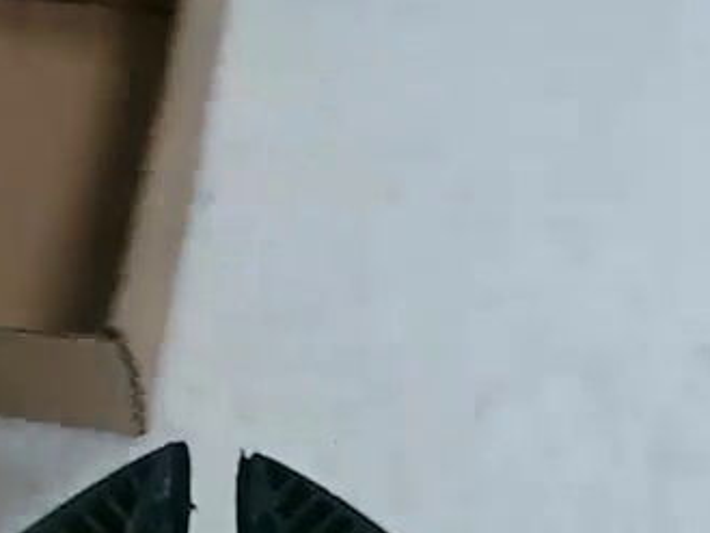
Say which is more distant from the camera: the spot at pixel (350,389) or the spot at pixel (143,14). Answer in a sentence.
Between the spot at pixel (143,14) and the spot at pixel (350,389), the one that lies farther from the camera is the spot at pixel (143,14).

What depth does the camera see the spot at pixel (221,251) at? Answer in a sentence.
By my estimate, the spot at pixel (221,251) is 28 centimeters from the camera.

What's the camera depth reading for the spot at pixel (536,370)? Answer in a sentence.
The range from the camera to the spot at pixel (536,370) is 27 centimeters.

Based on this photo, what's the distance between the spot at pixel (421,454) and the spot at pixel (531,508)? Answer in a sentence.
The 3D distance between the spot at pixel (421,454) and the spot at pixel (531,508) comes to 3 centimeters.

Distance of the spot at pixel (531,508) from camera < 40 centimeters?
yes

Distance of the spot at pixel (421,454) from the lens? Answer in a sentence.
From where the picture was taken, the spot at pixel (421,454) is about 25 centimeters away.

